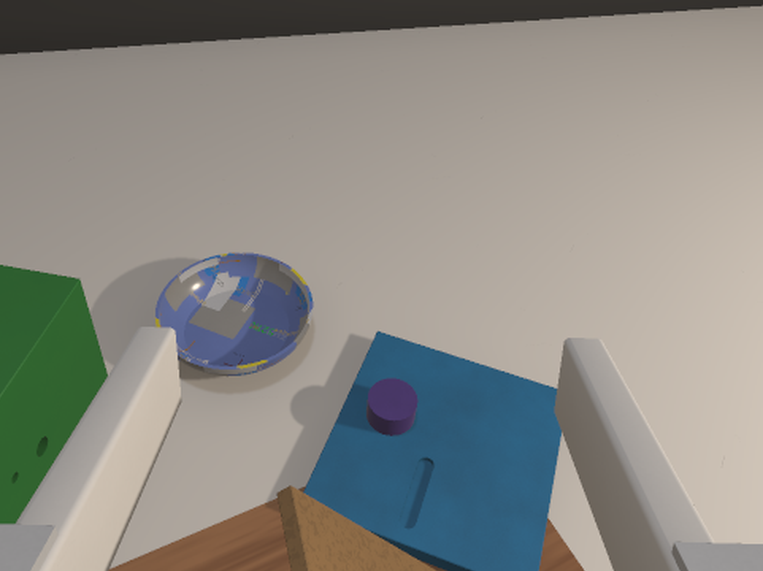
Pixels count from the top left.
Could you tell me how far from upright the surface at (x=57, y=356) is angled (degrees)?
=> 0
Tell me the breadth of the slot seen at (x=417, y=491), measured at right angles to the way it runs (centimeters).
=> 1
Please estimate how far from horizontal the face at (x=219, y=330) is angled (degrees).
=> 0
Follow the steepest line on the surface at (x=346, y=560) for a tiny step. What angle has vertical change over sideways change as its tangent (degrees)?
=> 58
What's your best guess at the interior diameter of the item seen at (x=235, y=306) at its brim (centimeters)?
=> 11
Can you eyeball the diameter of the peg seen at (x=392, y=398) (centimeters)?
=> 3
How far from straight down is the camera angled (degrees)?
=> 44
